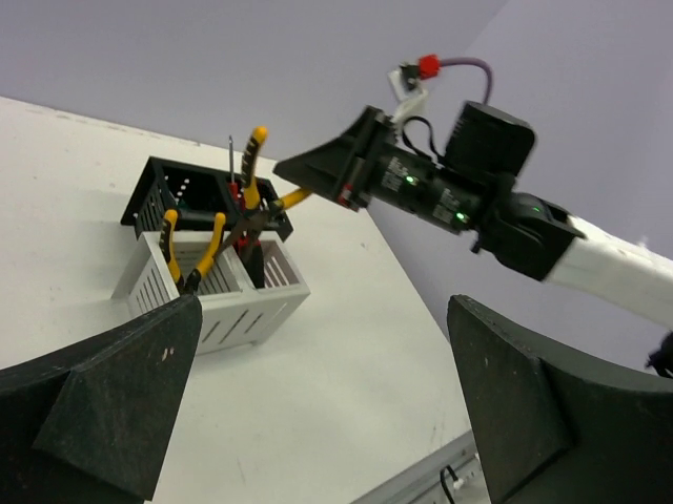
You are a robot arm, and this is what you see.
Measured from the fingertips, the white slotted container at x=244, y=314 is 34.6 cm away.
